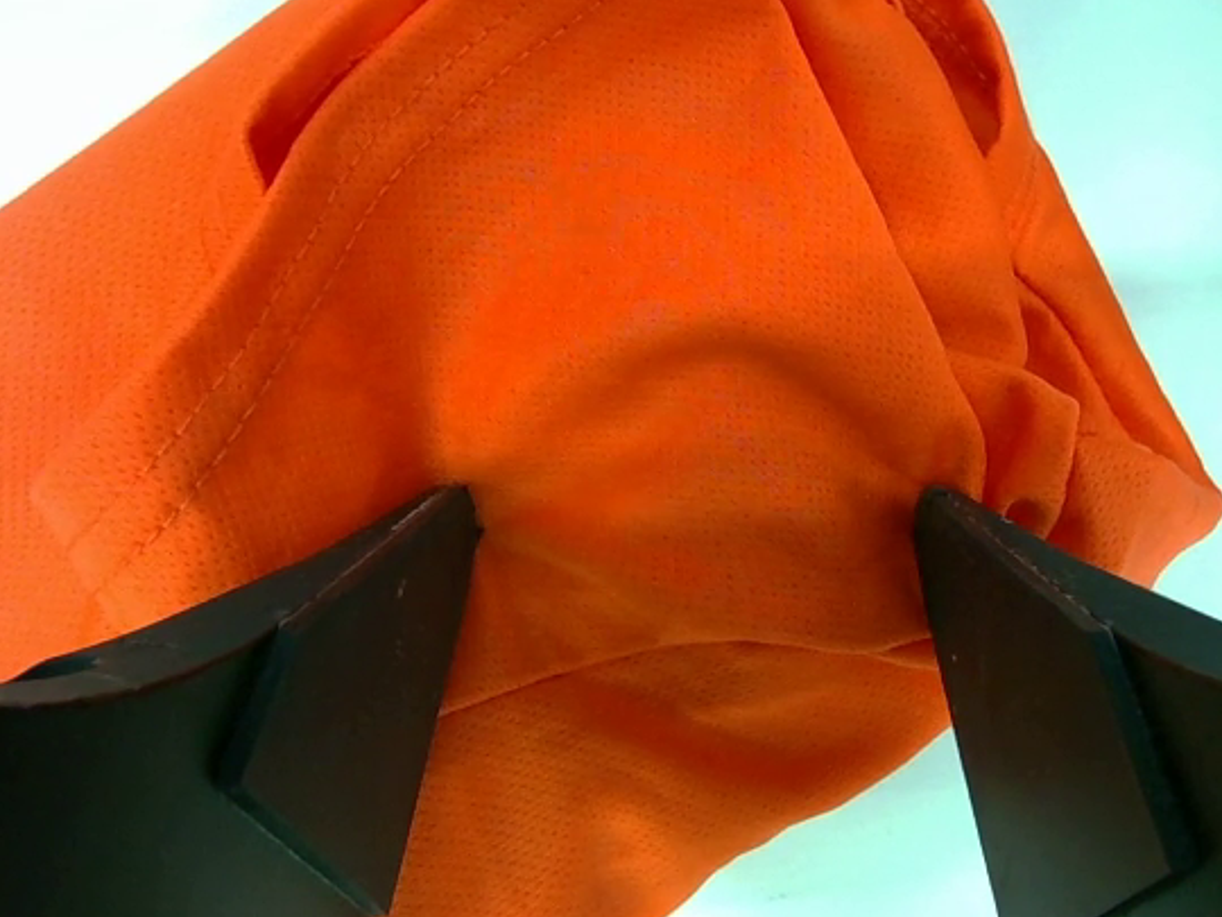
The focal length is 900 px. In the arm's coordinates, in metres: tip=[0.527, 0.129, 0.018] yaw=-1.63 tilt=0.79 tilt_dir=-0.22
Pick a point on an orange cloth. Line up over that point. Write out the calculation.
Orange cloth: at (630, 204)
Spot straight below the gripper: (689, 506)
Error right in the picture ~ -0.010 m
Error up in the picture ~ 0.048 m
Picture right, in the arm's axes = (cos(yaw), sin(yaw)) = (cos(-1.63), sin(-1.63)) = (-0.059, -0.998)
Picture up, in the arm's axes = (-sin(yaw), cos(yaw)) = (0.998, -0.059)
Move = error right * picture right + error up * picture up = -0.010 * (-0.059, -0.998) + 0.048 * (0.998, -0.059) = (0.048, 0.007) m
New position = tip + move = (0.527, 0.129) + (0.048, 0.007) = (0.575, 0.136) m
Length of the move = sqrt(0.048**2 + 0.007**2) = 0.049 m
Already lined up (within 0.02 m)? 0.049 >= 0.02, so no
